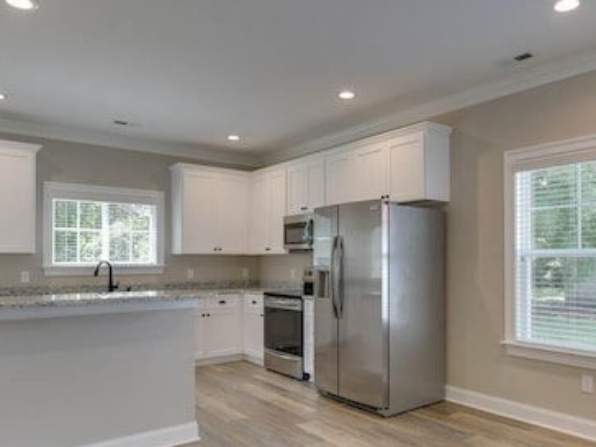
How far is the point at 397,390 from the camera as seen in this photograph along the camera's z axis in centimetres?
398

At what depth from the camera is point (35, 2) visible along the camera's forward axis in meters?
2.95

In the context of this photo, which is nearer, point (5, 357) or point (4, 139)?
point (5, 357)

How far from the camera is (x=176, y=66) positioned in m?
3.86

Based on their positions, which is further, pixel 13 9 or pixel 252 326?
pixel 252 326

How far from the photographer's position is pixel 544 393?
11.9ft

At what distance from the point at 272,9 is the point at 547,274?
8.97ft

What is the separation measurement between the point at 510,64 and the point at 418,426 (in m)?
2.80

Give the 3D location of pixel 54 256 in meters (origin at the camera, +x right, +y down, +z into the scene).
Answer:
(-2.63, 0.37, 5.60)

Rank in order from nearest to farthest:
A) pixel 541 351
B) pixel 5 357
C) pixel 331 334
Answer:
pixel 5 357 < pixel 541 351 < pixel 331 334

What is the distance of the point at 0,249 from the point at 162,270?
69.1 inches

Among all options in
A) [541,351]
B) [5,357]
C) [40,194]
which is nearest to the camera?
[5,357]

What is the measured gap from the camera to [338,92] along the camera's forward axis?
439 centimetres

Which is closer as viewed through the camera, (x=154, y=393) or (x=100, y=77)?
(x=154, y=393)

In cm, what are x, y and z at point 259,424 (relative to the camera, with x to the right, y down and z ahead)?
(-29, 156, 381)

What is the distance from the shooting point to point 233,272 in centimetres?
685

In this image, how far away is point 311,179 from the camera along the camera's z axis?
553 cm

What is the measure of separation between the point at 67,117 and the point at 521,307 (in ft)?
15.2

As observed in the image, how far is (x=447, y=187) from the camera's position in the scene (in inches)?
173

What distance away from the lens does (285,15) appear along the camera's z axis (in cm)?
304

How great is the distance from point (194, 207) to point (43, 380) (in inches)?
132

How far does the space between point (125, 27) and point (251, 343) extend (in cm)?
392

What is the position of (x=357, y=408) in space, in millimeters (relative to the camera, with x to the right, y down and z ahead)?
(520, 1595, 4188)
